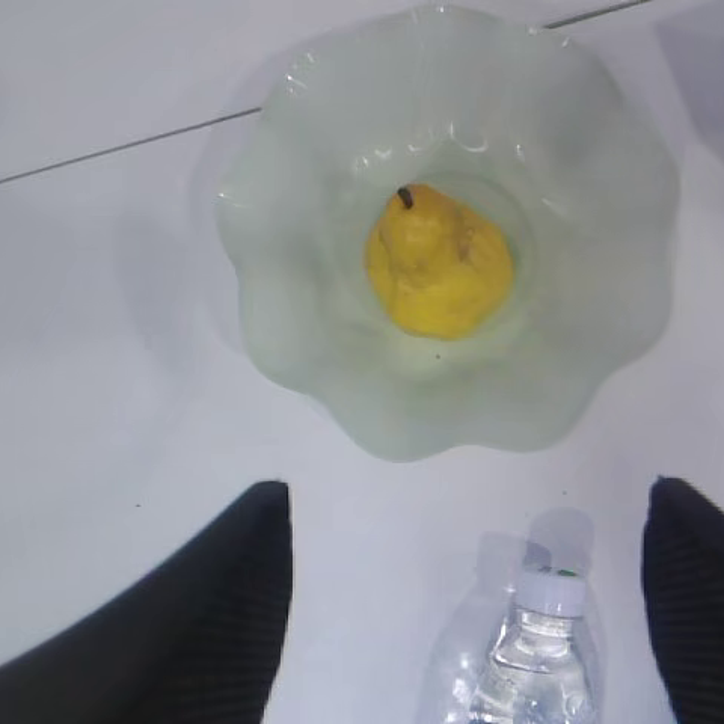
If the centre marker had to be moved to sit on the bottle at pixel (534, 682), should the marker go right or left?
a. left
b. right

b

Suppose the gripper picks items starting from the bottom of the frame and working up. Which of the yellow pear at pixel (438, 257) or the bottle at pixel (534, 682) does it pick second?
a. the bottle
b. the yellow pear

b

